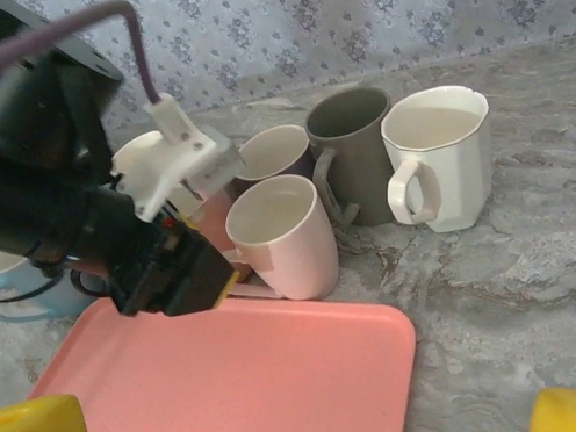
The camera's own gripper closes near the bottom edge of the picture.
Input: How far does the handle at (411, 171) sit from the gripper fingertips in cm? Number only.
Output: 27.7
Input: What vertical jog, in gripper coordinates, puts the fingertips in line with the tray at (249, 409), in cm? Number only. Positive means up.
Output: -20.9
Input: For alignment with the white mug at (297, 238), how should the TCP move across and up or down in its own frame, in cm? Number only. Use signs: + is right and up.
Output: [-0.4, -7.6]
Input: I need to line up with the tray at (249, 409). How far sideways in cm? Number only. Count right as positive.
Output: -4.5
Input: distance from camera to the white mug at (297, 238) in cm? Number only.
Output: 35.2
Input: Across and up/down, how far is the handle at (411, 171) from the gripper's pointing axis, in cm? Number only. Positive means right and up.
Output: [8.2, -2.6]
